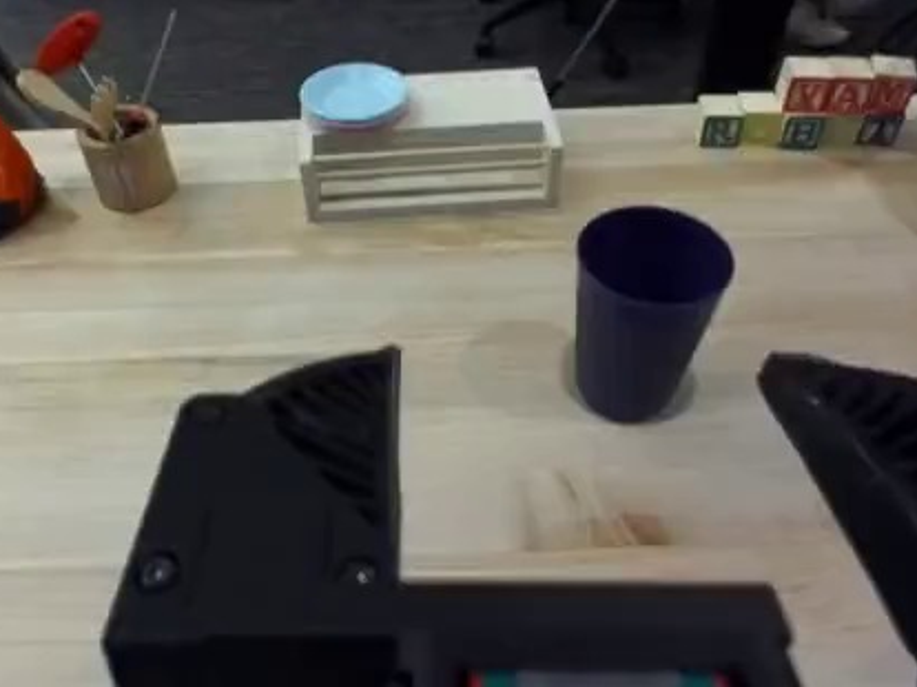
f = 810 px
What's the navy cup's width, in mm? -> 63 mm
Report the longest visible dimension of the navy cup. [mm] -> 116 mm
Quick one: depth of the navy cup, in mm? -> 372 mm
